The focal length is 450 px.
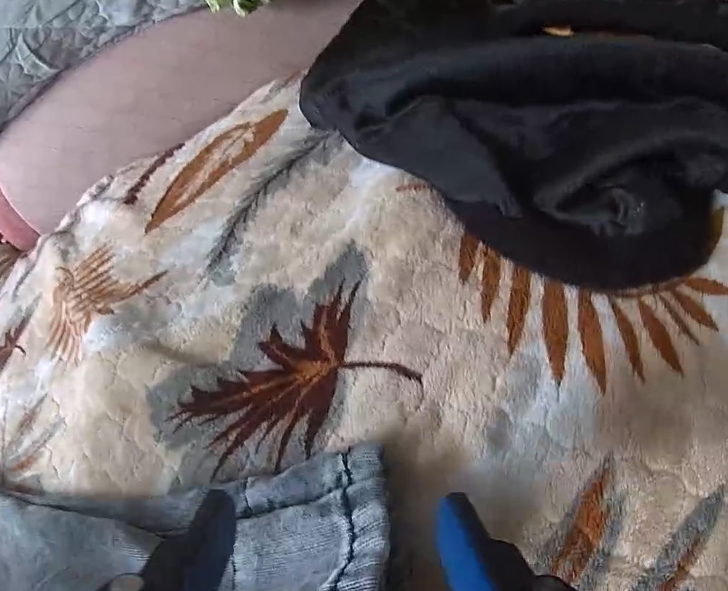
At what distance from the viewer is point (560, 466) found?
14.3cm

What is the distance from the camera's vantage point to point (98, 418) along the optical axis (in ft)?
0.795

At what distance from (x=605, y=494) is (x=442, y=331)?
100 millimetres

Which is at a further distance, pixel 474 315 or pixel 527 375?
pixel 474 315

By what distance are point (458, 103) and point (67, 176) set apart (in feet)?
1.793

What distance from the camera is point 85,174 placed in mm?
525

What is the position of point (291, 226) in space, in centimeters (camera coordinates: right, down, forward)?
(-4.5, -4.5, 28.4)

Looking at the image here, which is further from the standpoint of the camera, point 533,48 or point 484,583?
point 533,48

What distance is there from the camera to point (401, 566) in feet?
0.452

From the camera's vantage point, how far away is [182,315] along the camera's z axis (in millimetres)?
274

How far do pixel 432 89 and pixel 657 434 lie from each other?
0.220 metres

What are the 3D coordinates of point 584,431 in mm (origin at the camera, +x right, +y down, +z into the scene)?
(83, 47, 148)

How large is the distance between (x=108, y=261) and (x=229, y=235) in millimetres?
153

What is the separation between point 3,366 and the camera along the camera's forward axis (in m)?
0.359

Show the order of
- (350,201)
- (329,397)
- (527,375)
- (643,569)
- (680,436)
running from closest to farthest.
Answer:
1. (643,569)
2. (680,436)
3. (527,375)
4. (329,397)
5. (350,201)

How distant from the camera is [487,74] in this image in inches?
9.26

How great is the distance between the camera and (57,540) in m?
0.189
